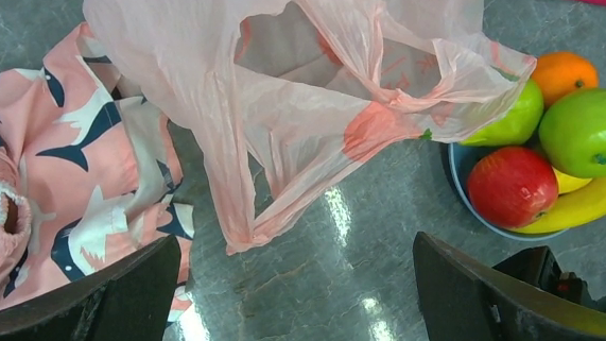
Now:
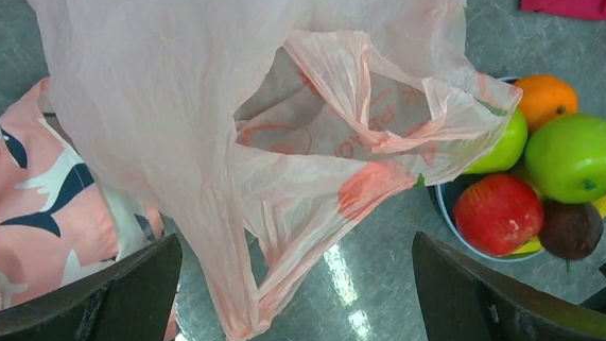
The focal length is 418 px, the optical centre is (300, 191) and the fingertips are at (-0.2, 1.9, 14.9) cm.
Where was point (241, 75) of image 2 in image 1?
out of view
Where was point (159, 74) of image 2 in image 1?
out of view
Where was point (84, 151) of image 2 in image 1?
[108, 47]
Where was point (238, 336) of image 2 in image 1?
[236, 240]
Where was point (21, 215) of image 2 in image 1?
[55, 147]
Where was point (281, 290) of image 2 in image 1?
[283, 217]
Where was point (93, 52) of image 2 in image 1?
out of view
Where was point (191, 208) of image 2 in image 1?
[195, 95]
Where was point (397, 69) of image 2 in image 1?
[411, 34]
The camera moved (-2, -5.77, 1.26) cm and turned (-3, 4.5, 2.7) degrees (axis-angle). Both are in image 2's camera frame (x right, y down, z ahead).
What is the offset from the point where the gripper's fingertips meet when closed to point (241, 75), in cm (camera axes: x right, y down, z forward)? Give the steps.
Match in image 1: out of view, so can't triangulate
Depth by eye ≈ 18.8 cm
Right of the camera = (x − centre x) × depth / focal length = (241 − 300) × 18.8 / 418 = -2.7 cm
Down from the camera = (y − centre y) × depth / focal length = (75 − 191) × 18.8 / 418 = -5.2 cm
Offset = (right, down, depth) − fingertips = (-2.7, -5.2, 18.8) − (-0.2, 1.9, 14.9) = (-2.5, -7.1, 3.9) cm
If I closed now, would that point be between the fingertips? no
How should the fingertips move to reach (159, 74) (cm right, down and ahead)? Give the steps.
Match in image 1: out of view, so can't triangulate
Depth by eye ≈ 18.3 cm
Right of the camera = (x − centre x) × depth / focal length = (159 − 300) × 18.3 / 418 = -6.2 cm
Down from the camera = (y − centre y) × depth / focal length = (74 − 191) × 18.3 / 418 = -5.1 cm
Offset = (right, down, depth) − fingertips = (-6.2, -5.1, 18.3) − (-0.2, 1.9, 14.9) = (-6.0, -7.0, 3.4) cm
If I closed now, would that point be between the fingertips? no
